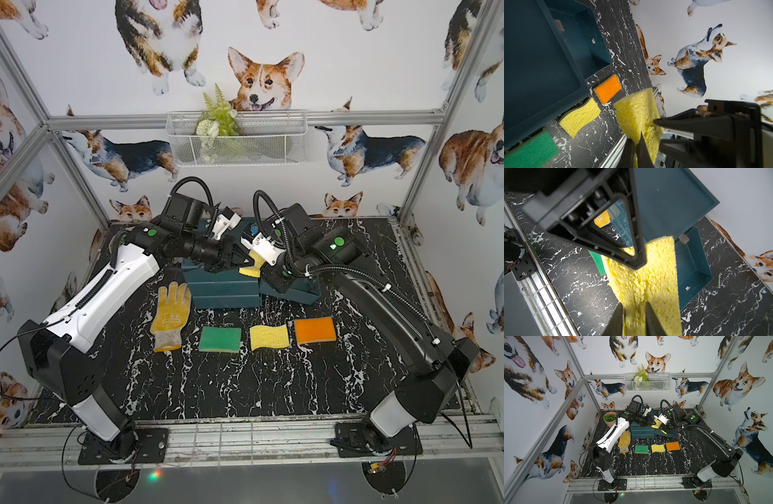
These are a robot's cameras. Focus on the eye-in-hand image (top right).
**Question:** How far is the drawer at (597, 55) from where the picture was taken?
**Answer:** 343 mm

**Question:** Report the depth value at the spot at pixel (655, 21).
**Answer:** 583 mm

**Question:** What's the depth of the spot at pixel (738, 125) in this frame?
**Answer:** 87 mm

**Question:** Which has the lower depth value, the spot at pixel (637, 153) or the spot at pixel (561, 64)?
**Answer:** the spot at pixel (637, 153)

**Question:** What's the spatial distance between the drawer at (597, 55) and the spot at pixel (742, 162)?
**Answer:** 385 mm

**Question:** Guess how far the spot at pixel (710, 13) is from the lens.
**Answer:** 445 mm

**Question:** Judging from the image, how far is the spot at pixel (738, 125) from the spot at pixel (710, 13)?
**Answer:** 560 mm

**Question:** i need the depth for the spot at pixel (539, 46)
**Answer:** 87 mm

